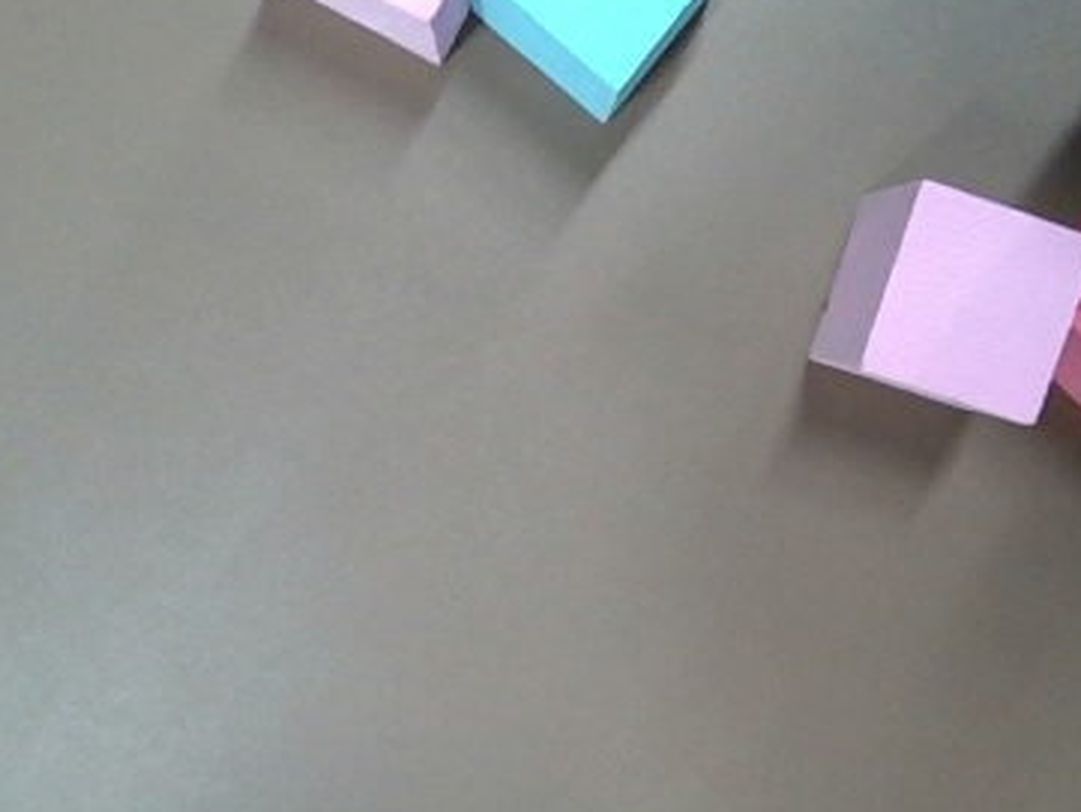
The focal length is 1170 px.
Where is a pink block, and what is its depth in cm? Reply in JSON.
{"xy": [956, 301], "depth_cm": 35.0}
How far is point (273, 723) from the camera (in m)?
0.43
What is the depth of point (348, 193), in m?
0.40
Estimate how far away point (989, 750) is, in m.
0.44
